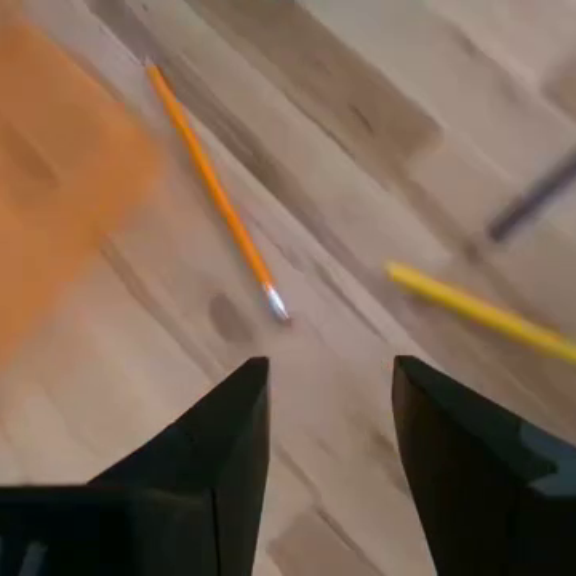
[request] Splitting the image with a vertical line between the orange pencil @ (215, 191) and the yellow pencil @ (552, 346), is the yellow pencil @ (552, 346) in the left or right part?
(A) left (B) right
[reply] B
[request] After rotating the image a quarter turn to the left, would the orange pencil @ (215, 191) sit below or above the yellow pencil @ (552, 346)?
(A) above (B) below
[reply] B
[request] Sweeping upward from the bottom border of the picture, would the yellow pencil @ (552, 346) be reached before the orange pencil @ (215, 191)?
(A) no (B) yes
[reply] B
